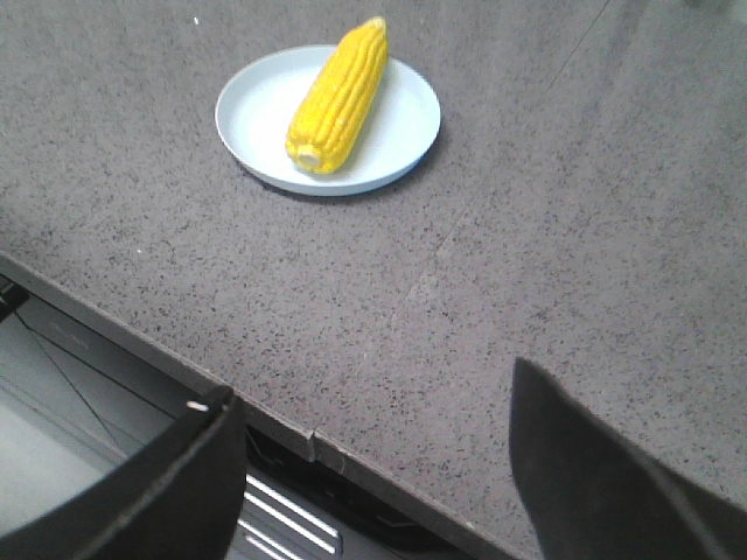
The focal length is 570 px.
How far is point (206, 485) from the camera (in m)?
0.092
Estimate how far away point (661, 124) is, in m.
0.511
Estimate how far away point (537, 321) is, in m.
0.376
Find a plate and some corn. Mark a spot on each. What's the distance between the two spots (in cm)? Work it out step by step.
Plate: pixel (258, 104), depth ~ 50.1 cm
Corn: pixel (328, 121), depth ~ 42.4 cm
Gap across the image ~ 7.5 cm
Depth gap = 50.1 - 42.4 = 7.7 cm
Total distance = sqrt(gap across the image**2 + depth gap**2) = sqrt(7.5**2 + 7.7**2) = 10.7 cm
